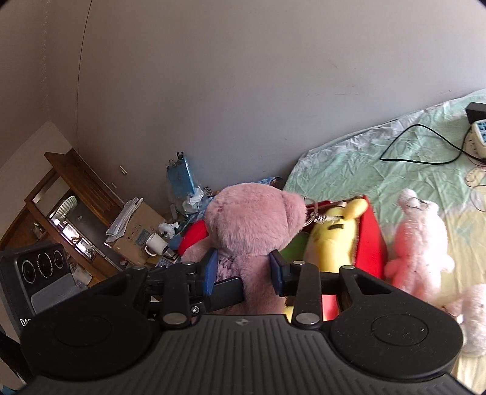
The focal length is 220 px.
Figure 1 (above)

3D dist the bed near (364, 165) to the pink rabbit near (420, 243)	333 millimetres
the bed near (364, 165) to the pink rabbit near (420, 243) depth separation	291 millimetres
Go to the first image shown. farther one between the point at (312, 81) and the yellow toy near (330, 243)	The point at (312, 81)
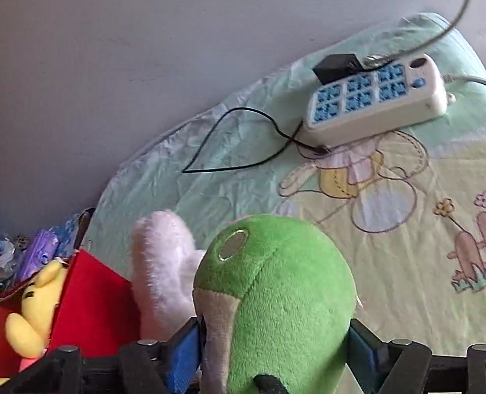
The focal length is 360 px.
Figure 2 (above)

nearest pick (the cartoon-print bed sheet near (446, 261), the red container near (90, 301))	The cartoon-print bed sheet
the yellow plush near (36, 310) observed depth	303 millimetres
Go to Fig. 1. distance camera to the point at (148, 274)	88 millimetres
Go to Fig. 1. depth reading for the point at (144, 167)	1501 millimetres
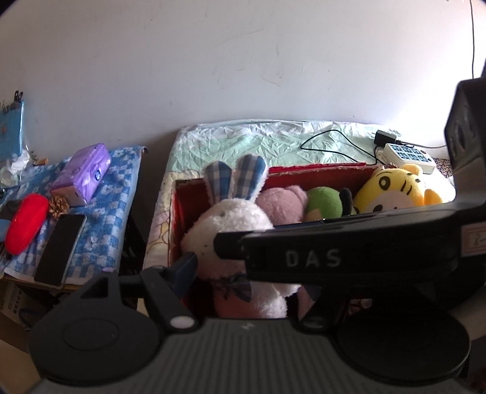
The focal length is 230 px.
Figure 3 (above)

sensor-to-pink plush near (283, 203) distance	219 millimetres
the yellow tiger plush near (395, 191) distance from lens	220 millimetres
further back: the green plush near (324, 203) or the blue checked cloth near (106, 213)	The blue checked cloth
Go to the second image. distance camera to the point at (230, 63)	664 millimetres
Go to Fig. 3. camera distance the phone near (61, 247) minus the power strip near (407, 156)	-203 millimetres
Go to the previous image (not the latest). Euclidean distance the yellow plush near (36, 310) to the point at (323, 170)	346 millimetres
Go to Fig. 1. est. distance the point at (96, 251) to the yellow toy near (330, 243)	4601 millimetres
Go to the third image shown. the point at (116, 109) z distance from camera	555 millimetres
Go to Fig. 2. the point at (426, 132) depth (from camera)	351 millimetres
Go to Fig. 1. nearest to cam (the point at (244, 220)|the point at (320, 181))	The point at (244, 220)
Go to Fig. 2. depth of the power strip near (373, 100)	384 millimetres
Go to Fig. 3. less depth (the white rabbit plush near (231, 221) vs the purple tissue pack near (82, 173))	The white rabbit plush
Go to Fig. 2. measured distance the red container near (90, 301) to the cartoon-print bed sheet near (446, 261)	344 millimetres
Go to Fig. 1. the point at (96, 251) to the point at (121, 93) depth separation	2583 millimetres
